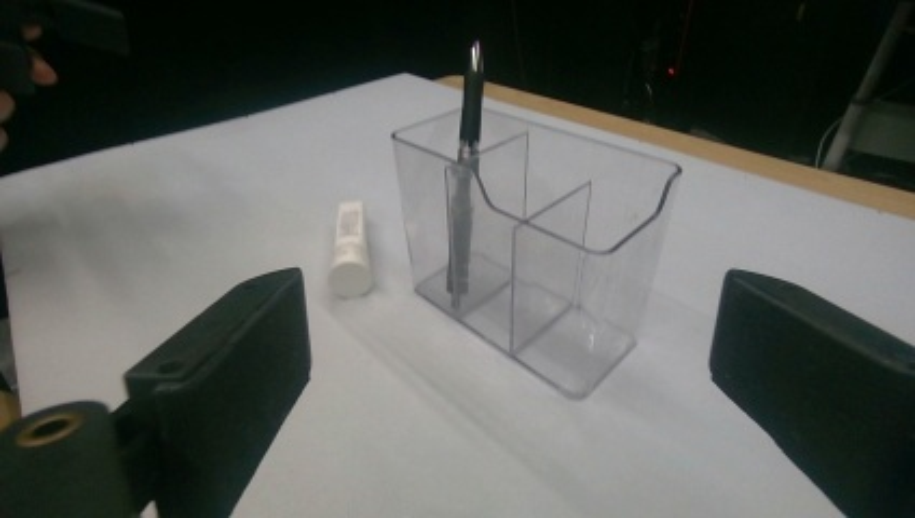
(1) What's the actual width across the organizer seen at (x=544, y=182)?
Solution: 13.2 cm
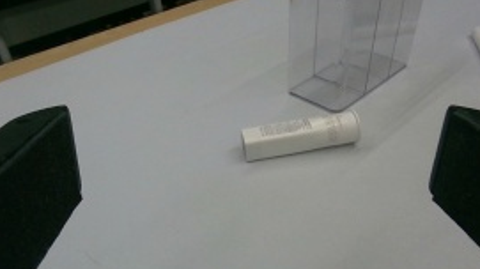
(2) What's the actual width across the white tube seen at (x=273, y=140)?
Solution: 2.4 cm
